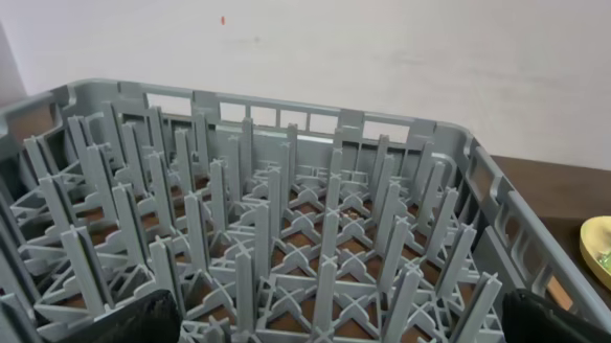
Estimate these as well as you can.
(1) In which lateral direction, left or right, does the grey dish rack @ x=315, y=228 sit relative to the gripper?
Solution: left
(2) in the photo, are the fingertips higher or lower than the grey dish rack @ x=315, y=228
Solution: lower
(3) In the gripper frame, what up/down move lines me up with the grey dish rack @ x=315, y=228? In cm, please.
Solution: 13.1 cm down
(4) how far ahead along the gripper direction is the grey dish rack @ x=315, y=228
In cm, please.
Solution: 24.5 cm
